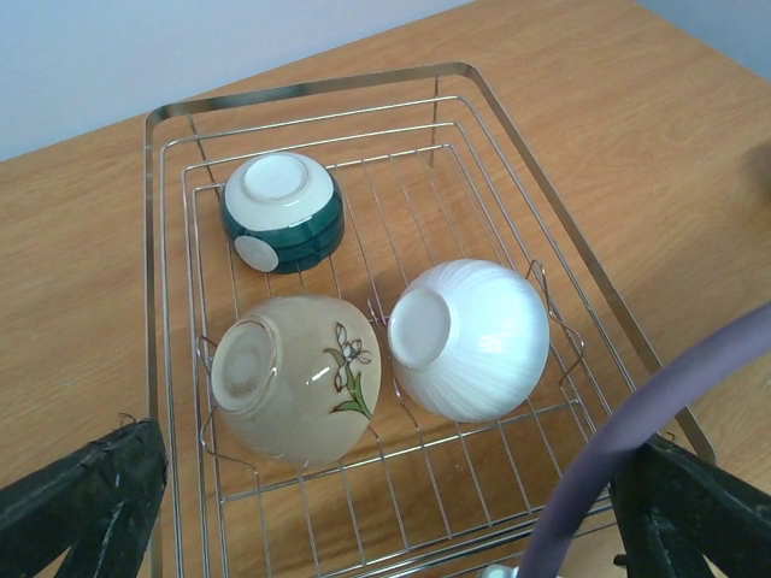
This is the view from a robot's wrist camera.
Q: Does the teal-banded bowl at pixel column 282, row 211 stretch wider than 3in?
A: Yes.
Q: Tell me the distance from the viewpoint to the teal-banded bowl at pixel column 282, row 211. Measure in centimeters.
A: Approx. 38.7cm.
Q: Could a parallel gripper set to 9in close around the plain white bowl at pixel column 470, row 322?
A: Yes.
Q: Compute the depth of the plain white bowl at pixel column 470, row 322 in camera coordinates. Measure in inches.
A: Approx. 11.6in.
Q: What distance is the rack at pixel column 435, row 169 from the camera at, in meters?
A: Approx. 0.531m.
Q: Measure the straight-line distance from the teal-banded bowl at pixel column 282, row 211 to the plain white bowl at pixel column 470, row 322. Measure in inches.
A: Approx. 7.3in.
